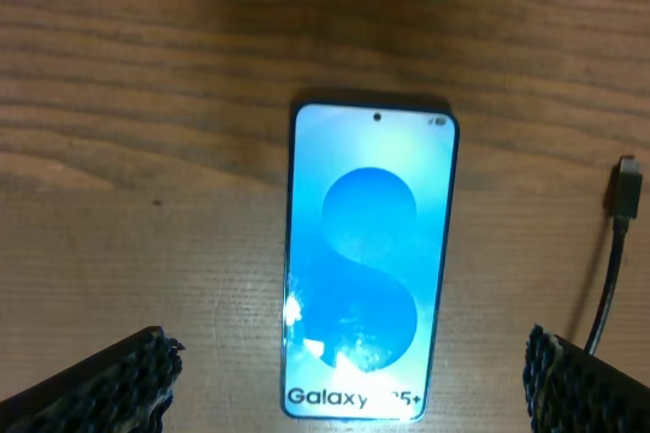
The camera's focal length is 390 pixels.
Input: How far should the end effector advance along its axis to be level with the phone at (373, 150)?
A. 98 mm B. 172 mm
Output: A. 98 mm
